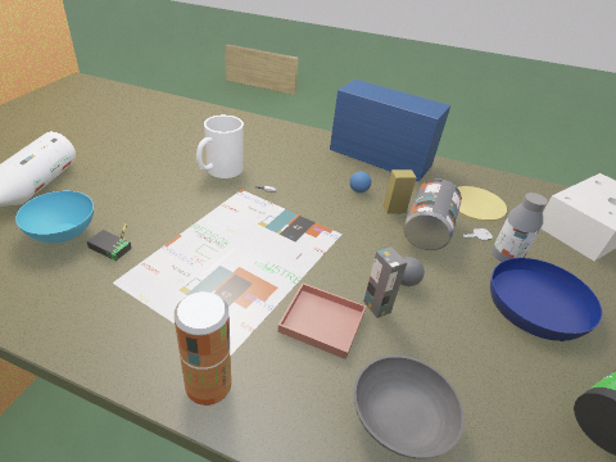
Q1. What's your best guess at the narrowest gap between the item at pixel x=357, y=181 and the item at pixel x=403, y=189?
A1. ~4 centimetres

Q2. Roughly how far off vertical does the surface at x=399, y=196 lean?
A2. ~0°

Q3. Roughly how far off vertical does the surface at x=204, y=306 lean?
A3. ~90°

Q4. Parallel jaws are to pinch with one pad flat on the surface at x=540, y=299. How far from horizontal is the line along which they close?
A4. ~90°

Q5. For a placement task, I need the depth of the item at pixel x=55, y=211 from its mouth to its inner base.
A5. ~4 centimetres

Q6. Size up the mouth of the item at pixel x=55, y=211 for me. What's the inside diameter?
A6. ~11 centimetres

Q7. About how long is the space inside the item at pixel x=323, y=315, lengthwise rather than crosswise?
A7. ~9 centimetres

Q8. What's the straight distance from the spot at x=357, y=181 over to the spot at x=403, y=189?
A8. ~9 centimetres

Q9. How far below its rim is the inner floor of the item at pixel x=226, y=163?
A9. ~9 centimetres

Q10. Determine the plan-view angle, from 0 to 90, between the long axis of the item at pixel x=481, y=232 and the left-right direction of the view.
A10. ~14°

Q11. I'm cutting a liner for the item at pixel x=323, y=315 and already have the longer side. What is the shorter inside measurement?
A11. ~8 centimetres

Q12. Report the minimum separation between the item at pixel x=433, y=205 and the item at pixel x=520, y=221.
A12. ~7 centimetres

